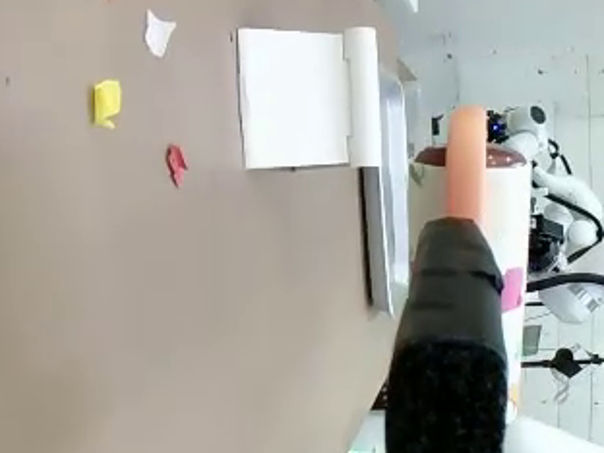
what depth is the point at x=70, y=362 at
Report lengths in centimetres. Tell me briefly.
The point at x=70, y=362 is at a depth of 29 cm.

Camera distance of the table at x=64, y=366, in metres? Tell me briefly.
Measured from the camera, the table at x=64, y=366 is 0.28 m away.

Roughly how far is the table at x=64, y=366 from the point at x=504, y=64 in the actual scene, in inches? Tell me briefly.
The real-world distance between the table at x=64, y=366 and the point at x=504, y=64 is approximately 156 in.

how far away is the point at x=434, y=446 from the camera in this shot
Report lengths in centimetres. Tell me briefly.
Seen from the camera, the point at x=434, y=446 lies at a depth of 10 cm.

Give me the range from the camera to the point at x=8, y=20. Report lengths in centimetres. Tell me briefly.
Seen from the camera, the point at x=8, y=20 lies at a depth of 25 cm.

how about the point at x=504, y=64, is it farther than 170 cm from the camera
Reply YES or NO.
YES.

